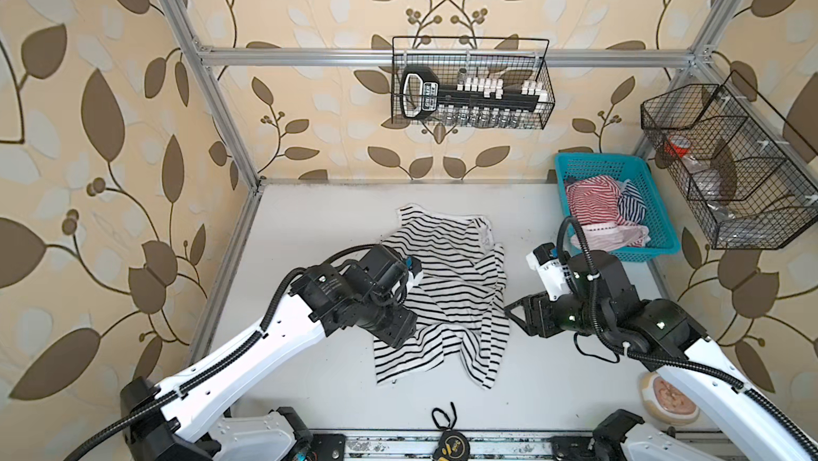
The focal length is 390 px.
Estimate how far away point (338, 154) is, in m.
1.194
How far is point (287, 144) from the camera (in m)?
1.175
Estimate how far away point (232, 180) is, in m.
1.151
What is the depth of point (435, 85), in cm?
83.0
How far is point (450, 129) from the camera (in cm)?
111.7
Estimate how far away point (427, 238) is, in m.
1.091
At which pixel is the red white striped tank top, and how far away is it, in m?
(593, 201), 1.073 m
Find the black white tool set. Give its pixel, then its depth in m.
(471, 102), 0.849 m
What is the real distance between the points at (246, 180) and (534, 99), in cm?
89.5
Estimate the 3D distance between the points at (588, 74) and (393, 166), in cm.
59.3
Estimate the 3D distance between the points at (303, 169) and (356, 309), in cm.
82.6
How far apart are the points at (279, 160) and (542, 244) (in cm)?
87.4
